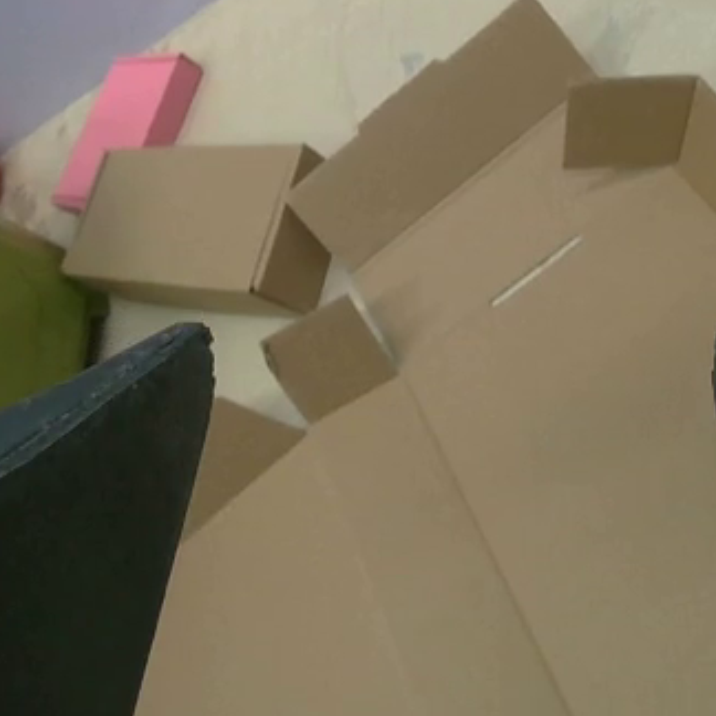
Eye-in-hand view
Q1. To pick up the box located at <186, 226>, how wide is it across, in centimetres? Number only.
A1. 10.0

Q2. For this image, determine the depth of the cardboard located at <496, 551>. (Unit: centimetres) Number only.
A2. 40.4

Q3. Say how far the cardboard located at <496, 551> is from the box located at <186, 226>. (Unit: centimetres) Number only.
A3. 26.3

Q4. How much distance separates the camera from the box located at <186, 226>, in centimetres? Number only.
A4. 52.0

